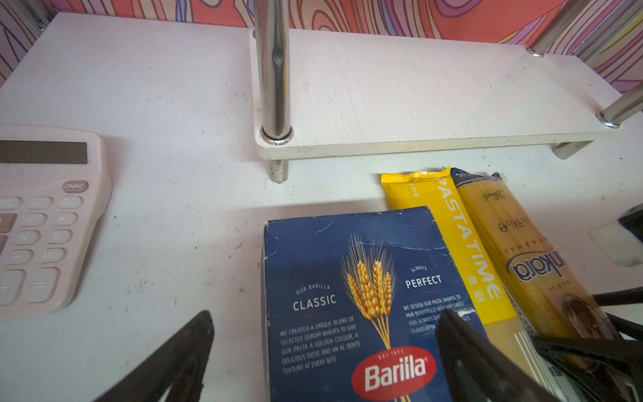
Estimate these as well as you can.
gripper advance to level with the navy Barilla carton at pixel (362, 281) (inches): 2.0
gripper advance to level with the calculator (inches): 4.2
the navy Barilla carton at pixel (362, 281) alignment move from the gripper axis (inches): 1.1 right, 1.2 down
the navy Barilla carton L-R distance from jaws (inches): 1.1 right
